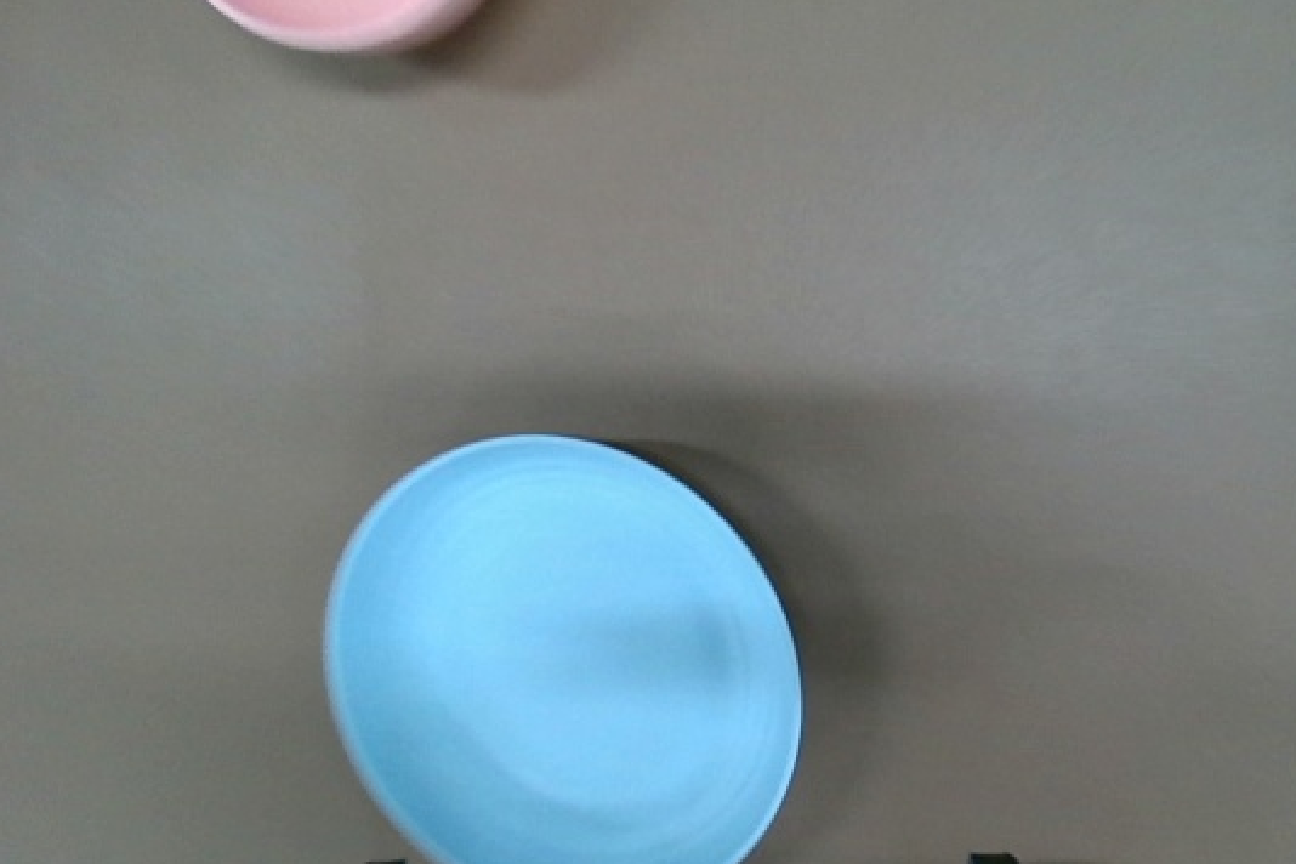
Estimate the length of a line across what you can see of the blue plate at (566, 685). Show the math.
Actual size ≈ 19.2 cm
Edges: (328, 677), (797, 677)
Apparent size = 797 − 328 = 469 px
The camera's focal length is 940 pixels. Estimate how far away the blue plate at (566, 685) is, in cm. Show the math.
Distance from the camera = focal length × actual size / apparent size = 940 × 19.2 / 469 = 38.5 cm
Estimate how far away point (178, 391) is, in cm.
39.9
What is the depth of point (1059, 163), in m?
0.318
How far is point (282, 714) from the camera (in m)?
0.420
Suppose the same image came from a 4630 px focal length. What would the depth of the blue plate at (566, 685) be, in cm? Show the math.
Distance from the camera = focal length × actual size / apparent size = 4630 × 19.2 / 469 = 189.5 cm
